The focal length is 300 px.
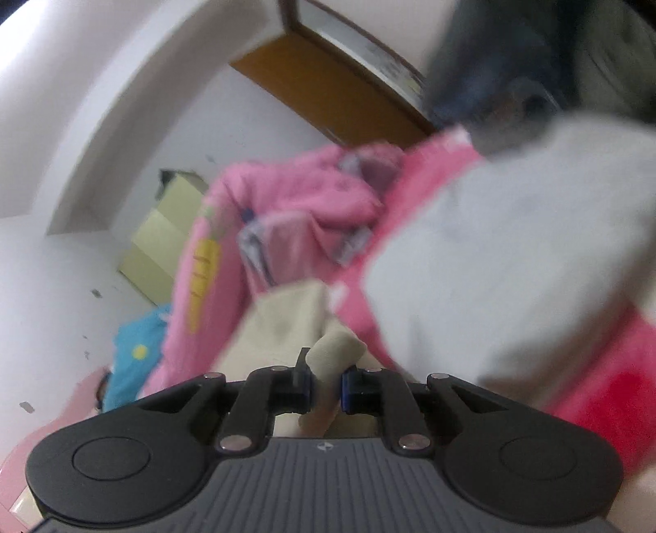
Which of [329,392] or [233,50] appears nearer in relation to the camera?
[329,392]

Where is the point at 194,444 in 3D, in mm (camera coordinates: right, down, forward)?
(-27, 34, 52)

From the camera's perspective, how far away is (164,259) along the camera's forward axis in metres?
2.20

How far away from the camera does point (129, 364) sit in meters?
0.82

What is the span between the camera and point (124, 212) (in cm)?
245.4

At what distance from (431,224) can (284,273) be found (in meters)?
0.42

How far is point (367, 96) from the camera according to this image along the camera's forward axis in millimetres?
2269

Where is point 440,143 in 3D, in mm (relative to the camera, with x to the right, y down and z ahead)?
(306, -357, 711)

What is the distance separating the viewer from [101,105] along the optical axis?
5.207 feet

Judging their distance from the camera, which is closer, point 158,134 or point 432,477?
point 432,477

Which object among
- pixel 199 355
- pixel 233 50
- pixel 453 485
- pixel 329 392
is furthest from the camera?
pixel 233 50

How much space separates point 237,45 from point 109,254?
7.352 ft

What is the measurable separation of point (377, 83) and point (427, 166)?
2235 millimetres

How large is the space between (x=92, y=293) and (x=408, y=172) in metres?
2.16

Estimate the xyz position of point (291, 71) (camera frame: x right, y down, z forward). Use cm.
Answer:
(-28.0, -173.8, 212.4)

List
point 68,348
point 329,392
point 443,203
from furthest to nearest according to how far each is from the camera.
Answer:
point 68,348
point 443,203
point 329,392

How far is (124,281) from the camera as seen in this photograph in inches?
82.88

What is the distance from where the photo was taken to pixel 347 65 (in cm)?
228.9

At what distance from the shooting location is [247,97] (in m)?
2.29

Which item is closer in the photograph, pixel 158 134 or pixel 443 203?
pixel 443 203

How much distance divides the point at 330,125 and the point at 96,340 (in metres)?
2.23

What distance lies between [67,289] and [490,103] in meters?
2.34

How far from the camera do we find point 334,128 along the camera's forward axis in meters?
2.15
